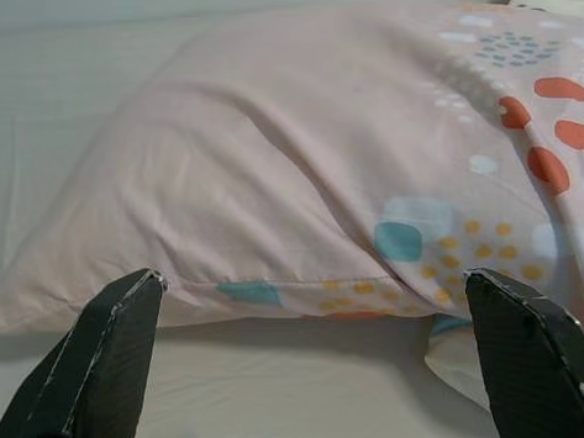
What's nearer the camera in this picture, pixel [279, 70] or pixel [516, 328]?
pixel [516, 328]
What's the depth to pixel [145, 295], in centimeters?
10.0
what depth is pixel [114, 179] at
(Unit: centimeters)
32.4
